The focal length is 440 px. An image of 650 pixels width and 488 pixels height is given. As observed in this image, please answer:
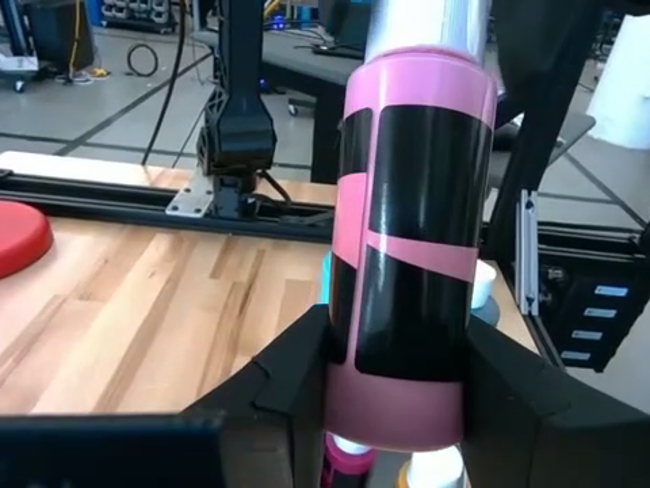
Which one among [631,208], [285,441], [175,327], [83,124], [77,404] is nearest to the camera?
[285,441]

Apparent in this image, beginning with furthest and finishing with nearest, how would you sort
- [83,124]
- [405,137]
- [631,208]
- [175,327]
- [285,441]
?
[83,124] → [631,208] → [175,327] → [405,137] → [285,441]

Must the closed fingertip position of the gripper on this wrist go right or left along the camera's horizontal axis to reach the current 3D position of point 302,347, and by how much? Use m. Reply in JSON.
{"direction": "left", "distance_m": 0.019}

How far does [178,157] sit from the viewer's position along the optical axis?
2.810 meters

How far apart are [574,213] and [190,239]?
262.2 centimetres

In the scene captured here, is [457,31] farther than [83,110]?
No

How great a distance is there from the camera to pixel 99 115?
127.65 inches

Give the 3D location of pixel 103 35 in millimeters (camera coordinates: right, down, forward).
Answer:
(-2549, -2399, 5150)

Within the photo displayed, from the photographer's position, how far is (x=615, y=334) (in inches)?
24.74

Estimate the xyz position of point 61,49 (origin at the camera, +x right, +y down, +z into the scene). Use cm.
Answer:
(-222.9, -164.8, 379.6)

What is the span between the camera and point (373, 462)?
260 mm

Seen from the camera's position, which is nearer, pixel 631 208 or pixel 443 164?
pixel 443 164

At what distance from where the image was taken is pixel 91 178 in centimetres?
68.1

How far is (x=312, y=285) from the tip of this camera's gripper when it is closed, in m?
0.403

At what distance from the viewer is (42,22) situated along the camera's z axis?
366.9 cm

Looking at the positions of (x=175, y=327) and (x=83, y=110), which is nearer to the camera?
(x=175, y=327)

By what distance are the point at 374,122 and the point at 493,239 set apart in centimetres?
52.6

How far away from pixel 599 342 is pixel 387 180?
0.707 metres

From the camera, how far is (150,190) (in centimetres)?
62.7

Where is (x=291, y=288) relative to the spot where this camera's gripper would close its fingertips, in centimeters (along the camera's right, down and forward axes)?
(-5.2, 3.0, 39.3)

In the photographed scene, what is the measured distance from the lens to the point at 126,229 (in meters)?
0.570

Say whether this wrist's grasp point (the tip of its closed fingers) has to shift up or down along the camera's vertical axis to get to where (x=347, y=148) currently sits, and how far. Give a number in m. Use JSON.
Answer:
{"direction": "up", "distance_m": 0.040}

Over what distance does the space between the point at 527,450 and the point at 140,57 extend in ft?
17.488

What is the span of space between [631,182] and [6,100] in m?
4.595

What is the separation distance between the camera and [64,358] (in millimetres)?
393

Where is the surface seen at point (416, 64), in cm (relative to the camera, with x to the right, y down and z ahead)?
(1.8, -3.5, 8.4)

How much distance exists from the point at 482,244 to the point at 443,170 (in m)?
0.532
